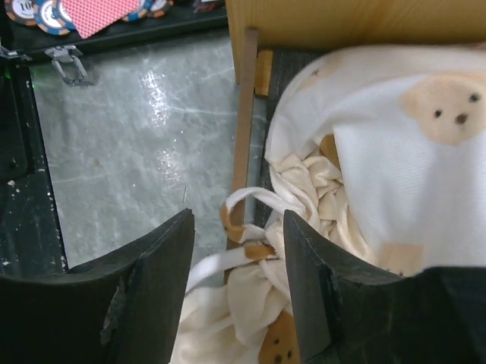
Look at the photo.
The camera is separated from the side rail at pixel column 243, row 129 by 19.3 centimeters.
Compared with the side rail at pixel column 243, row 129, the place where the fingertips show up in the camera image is lower.
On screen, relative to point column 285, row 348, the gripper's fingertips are higher.
